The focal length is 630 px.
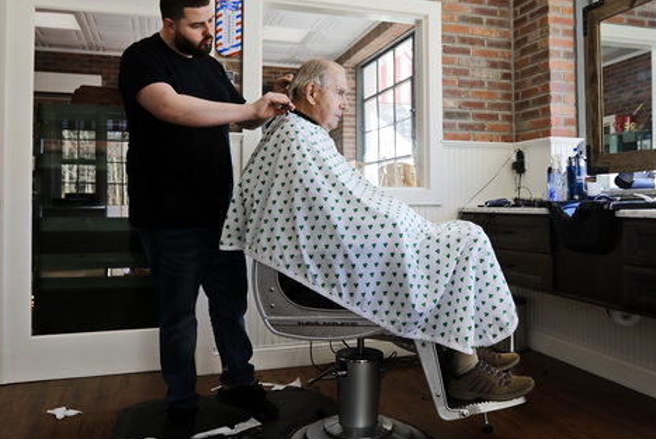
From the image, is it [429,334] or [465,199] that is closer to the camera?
[429,334]

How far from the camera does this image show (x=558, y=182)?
337 cm

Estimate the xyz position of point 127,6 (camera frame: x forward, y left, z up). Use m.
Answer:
(3.16, 1.02, 1.09)

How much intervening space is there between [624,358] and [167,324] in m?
2.08

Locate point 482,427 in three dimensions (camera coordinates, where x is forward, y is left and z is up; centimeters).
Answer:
(237, -58, -76)

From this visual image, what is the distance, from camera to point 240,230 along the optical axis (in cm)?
207

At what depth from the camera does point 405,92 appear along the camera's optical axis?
22.2ft

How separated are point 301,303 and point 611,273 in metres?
1.39

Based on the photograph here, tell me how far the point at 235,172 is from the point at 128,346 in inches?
39.8

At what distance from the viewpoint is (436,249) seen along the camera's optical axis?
1856 millimetres

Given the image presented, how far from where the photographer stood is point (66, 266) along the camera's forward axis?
3.23 m

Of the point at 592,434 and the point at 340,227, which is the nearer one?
the point at 340,227

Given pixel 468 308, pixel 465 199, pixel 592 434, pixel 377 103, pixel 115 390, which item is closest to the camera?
pixel 468 308

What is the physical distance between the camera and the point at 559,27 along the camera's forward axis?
11.4ft

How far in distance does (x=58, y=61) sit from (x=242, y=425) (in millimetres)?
2102

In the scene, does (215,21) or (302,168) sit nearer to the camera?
(302,168)

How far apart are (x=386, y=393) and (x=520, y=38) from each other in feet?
7.46

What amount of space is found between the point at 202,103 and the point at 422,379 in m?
1.69

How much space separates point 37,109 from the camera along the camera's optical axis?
10.3 feet

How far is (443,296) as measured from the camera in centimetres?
184

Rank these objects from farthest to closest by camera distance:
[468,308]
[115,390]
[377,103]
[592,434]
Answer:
[377,103]
[115,390]
[592,434]
[468,308]

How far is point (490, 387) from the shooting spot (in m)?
2.07

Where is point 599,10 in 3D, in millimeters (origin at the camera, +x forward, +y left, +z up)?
(3248, -1465, 1126)
